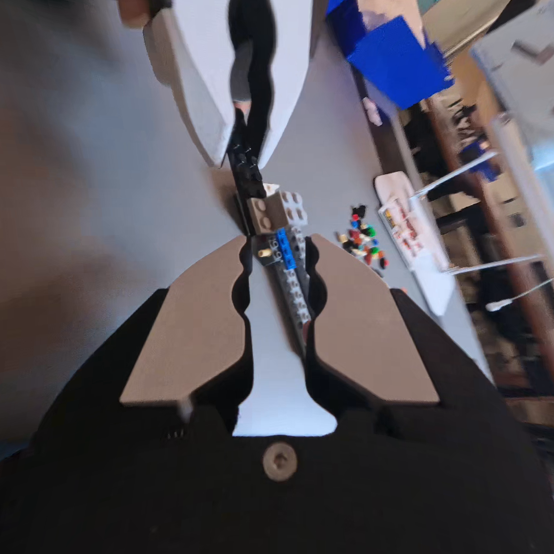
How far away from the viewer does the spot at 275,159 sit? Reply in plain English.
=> Somewhere near 10.3 inches.
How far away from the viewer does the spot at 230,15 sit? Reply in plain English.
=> Somewhere near 5.2 inches.
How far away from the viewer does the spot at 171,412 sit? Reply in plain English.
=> Somewhere near 2.5 inches.
